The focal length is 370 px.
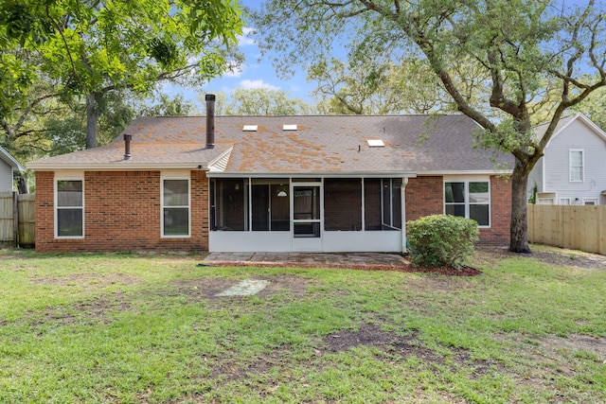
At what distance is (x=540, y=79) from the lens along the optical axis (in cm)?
948

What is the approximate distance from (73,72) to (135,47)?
1.40 m

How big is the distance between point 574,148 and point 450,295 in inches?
688

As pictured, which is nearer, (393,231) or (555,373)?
(555,373)

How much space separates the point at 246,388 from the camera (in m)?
3.10

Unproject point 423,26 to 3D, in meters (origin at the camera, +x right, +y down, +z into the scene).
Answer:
(3.14, -4.55, 9.52)

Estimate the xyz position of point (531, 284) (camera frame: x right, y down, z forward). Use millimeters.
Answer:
(4420, 1592, 7086)

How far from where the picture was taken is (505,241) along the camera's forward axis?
41.3 ft

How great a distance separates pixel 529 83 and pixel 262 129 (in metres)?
9.63

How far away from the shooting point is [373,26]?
33.3 feet

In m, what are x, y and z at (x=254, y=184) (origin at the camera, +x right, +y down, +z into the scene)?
(-1.69, -0.62, 12.73)

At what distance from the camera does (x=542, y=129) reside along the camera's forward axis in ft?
62.5

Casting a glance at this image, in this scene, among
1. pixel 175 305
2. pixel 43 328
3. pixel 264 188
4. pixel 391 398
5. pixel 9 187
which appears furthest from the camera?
pixel 9 187

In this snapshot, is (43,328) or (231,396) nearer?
(231,396)

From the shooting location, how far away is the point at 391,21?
977 centimetres

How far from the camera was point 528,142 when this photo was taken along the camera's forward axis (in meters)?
10.1

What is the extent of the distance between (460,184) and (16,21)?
1240 cm

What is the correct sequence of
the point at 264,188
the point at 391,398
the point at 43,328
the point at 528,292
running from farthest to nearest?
the point at 264,188 > the point at 528,292 > the point at 43,328 > the point at 391,398

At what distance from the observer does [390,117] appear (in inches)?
639

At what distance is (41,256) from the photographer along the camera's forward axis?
9680mm

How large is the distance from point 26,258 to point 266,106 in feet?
94.0

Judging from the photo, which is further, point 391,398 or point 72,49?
point 72,49

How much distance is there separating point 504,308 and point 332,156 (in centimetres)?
828
